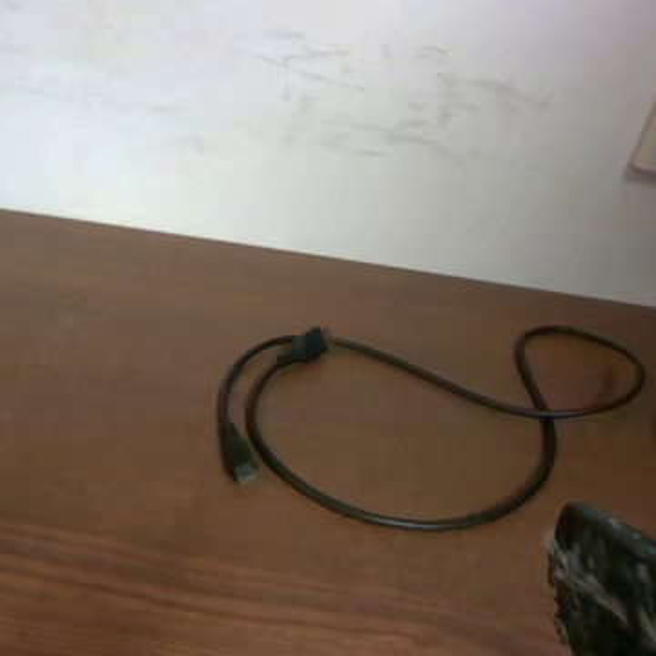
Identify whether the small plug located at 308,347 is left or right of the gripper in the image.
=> Right, I think.
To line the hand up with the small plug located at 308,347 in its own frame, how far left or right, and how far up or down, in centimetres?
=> The gripper should go 3.6 centimetres to the right and 12.9 centimetres down.
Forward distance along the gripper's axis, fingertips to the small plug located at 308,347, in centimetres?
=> Approximately 32.9 centimetres.
